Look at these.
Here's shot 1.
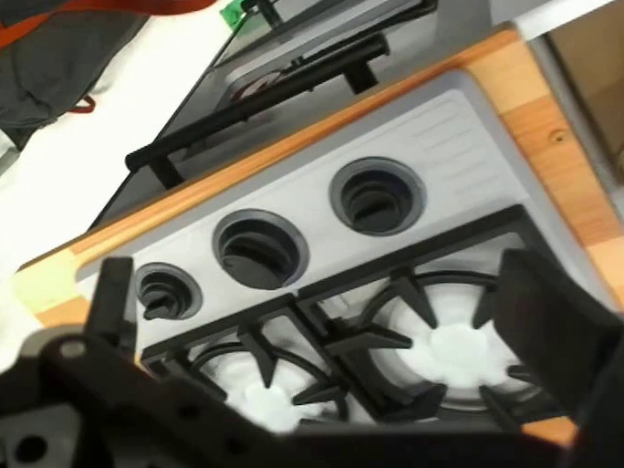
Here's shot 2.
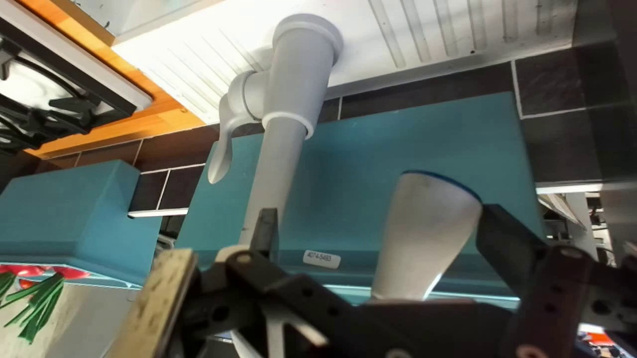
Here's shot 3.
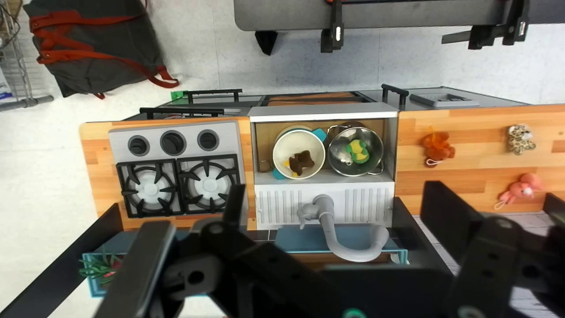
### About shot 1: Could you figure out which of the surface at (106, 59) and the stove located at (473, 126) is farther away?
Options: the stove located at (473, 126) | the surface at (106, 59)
the surface at (106, 59)

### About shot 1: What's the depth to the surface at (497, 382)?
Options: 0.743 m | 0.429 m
0.429 m

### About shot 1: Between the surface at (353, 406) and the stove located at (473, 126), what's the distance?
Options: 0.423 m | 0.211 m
0.211 m

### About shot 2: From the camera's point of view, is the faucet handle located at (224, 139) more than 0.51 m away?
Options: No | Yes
No

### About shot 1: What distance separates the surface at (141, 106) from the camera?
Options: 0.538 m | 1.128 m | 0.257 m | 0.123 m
1.128 m

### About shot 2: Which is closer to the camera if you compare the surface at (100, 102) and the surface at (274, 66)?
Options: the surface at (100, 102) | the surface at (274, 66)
the surface at (274, 66)

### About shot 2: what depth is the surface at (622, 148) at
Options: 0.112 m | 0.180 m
0.180 m

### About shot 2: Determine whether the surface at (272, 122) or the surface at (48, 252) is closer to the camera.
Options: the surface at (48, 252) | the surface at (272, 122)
the surface at (272, 122)

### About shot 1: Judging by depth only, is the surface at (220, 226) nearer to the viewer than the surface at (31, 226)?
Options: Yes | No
Yes

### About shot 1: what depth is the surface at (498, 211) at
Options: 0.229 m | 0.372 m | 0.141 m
0.372 m

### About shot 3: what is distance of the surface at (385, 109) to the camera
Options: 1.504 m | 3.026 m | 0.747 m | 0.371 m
0.747 m

